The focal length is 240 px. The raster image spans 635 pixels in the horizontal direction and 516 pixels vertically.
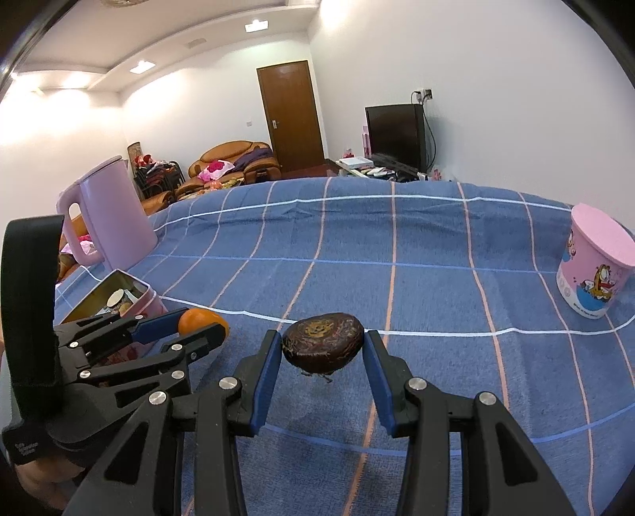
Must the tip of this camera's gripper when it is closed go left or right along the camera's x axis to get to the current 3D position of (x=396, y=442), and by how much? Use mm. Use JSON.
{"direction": "right", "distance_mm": 43}

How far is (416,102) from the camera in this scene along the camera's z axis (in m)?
1.220

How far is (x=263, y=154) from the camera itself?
3151 millimetres

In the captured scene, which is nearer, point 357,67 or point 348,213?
point 348,213

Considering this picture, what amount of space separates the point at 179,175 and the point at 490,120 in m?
4.111

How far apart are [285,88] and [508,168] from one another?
3.887m

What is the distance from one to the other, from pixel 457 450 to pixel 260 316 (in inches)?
7.49

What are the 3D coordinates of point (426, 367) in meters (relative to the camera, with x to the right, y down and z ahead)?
(0.073, 0.065, 0.147)

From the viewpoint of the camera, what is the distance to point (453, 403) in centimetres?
6.6

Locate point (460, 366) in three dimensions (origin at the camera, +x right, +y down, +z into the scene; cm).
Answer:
(9.7, 6.4, 14.0)

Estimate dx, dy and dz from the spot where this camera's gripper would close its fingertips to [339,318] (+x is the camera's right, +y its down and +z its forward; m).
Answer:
(0.009, -0.013, -0.005)

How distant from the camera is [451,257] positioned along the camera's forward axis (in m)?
0.239

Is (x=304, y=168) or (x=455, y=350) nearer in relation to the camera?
(x=455, y=350)

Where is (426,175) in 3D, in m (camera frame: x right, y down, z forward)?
(0.611, -0.561, 1.228)

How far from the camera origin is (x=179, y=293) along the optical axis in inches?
10.58

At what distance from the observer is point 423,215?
0.258 m

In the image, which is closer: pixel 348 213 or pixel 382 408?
pixel 382 408

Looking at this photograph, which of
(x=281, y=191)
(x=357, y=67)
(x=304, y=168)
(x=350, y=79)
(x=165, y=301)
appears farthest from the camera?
(x=304, y=168)

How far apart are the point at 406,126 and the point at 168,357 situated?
5.376 ft

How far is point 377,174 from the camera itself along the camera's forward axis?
5.369ft

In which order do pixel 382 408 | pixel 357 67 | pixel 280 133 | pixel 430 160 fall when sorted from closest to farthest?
pixel 382 408, pixel 430 160, pixel 357 67, pixel 280 133

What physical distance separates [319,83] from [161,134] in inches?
111.41

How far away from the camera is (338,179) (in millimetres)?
316

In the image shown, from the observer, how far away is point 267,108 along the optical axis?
3.370 metres

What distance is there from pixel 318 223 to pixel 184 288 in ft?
0.625

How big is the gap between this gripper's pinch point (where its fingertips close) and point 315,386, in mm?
47

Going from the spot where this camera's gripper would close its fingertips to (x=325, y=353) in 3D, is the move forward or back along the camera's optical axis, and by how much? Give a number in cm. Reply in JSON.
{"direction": "back", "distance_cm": 2.4}
